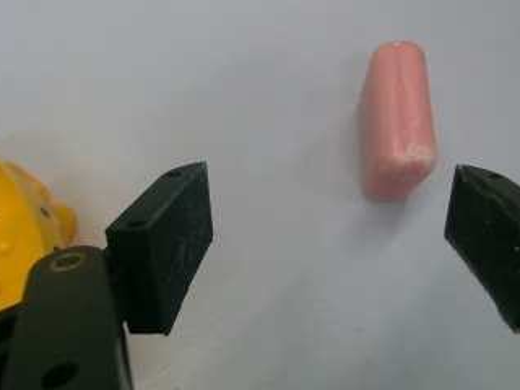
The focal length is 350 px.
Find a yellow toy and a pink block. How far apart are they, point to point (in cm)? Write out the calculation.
Yellow toy: at (0, 233), depth ≈ 17.8 cm
Pink block: at (397, 122), depth ≈ 17.1 cm
Gap across the image ≈ 20.7 cm
Depth gap = 17.8 − 17.1 = 0.7 cm
Straight-line distance = √(gap across the image² + depth gap²) = √(20.7² + 0.7²) = 20.7 cm
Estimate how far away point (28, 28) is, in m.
0.254
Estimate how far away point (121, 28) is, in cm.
25.6
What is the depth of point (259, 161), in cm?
22.2
